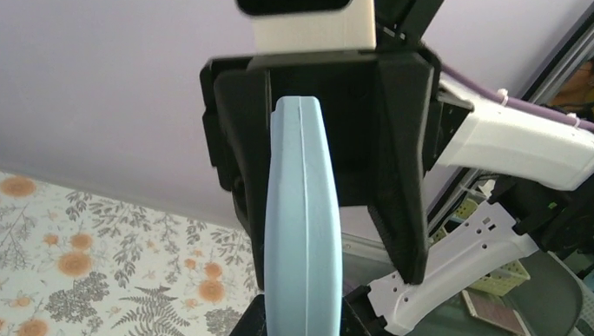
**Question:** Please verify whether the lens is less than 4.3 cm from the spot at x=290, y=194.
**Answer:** No

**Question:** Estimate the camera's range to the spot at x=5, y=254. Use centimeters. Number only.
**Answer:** 48.2

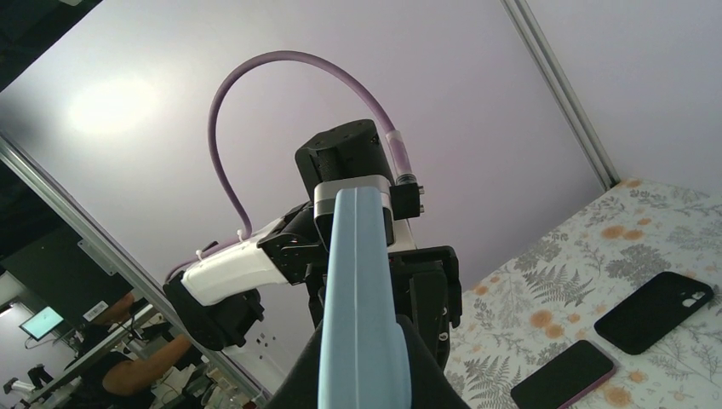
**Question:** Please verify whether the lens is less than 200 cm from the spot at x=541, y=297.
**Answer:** Yes

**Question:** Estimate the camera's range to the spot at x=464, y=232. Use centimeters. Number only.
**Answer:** 88.7

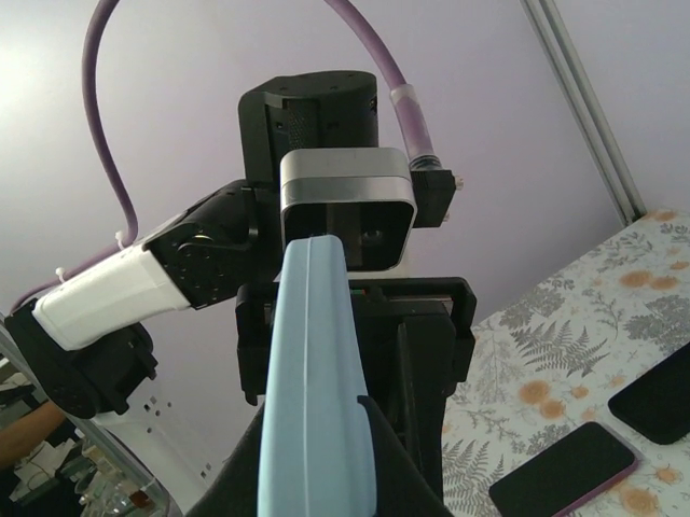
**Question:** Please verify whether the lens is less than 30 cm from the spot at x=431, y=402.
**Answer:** Yes

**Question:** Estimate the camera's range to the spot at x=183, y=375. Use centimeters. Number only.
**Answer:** 82.5

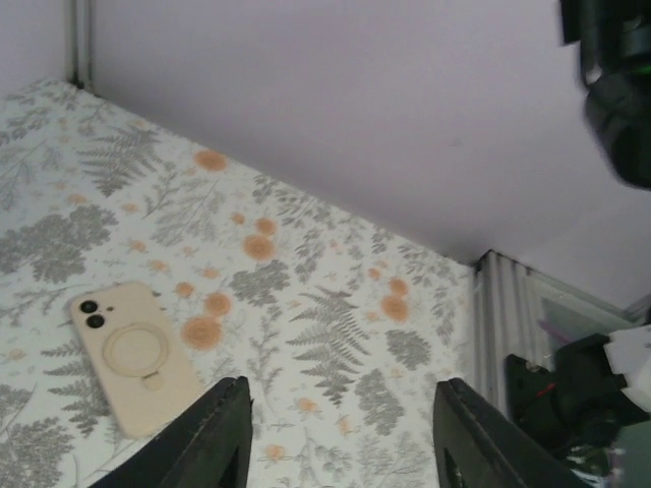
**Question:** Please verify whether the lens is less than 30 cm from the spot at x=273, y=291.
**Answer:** No

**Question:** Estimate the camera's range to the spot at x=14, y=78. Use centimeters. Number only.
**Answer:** 59.6

